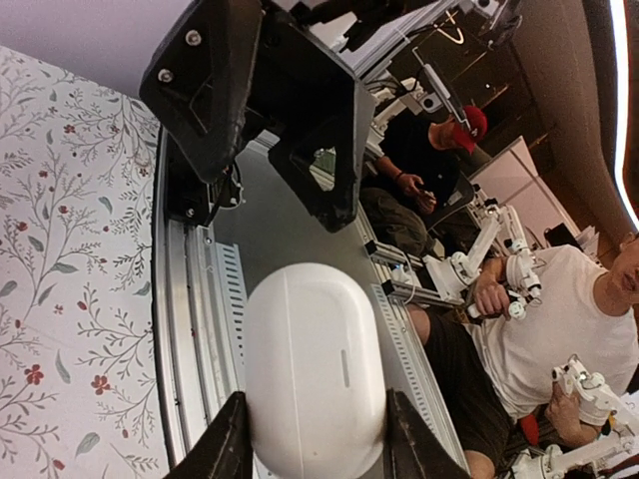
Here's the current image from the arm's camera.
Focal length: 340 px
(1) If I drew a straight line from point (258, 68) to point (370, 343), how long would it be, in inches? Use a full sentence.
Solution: A string stretched from point (258, 68) to point (370, 343) would measure 5.2 inches.
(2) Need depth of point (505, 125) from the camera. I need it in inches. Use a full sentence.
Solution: The distance between the lens and point (505, 125) is 154.4 inches.
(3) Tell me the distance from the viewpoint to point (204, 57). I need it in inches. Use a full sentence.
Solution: The depth of point (204, 57) is 4.6 inches.
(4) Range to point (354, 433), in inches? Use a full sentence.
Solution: Point (354, 433) sits 2.9 inches from the camera.
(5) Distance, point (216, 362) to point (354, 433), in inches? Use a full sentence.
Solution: Point (216, 362) and point (354, 433) are 12.4 inches apart.
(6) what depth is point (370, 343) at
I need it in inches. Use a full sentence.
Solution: The camera is separated from point (370, 343) by 3.5 inches.
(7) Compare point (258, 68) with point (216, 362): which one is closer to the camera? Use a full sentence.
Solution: Comparing point (258, 68) and point (216, 362), the smaller distance from the camera belongs to point (258, 68).
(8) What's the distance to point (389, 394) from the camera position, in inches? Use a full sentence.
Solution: The estimated depth of point (389, 394) from the camera is 3.5 inches.
